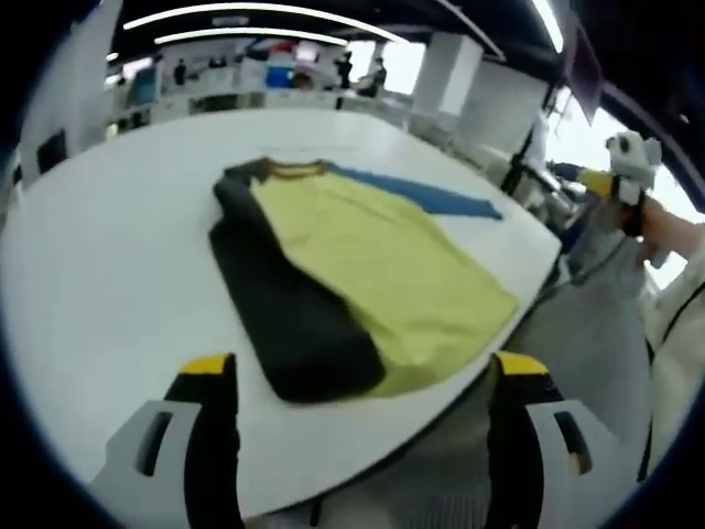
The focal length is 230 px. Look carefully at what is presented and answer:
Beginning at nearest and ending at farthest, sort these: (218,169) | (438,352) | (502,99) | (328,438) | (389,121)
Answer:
(328,438), (438,352), (218,169), (389,121), (502,99)

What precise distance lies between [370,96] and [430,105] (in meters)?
1.834

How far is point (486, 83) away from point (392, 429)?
6010 millimetres

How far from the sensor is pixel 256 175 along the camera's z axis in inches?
13.68

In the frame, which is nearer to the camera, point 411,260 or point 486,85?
point 411,260

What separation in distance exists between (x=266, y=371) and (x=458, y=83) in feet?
16.329

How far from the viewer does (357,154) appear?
1.880 ft

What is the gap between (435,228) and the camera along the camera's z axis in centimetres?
36.3

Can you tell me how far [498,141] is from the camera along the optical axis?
13.131 ft

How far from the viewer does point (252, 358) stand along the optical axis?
16.6 cm

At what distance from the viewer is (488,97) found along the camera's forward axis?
12.226ft

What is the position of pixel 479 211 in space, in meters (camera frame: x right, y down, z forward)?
(0.284, -0.112, 0.504)

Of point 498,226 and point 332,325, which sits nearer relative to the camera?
point 332,325

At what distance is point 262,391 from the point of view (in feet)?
0.486

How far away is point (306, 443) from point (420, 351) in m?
0.125

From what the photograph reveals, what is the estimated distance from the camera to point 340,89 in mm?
2574

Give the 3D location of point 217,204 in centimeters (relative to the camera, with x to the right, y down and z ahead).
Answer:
(-21.5, -8.0, 29.7)

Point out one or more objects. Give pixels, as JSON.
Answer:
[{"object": "white table", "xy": [109, 276]}]
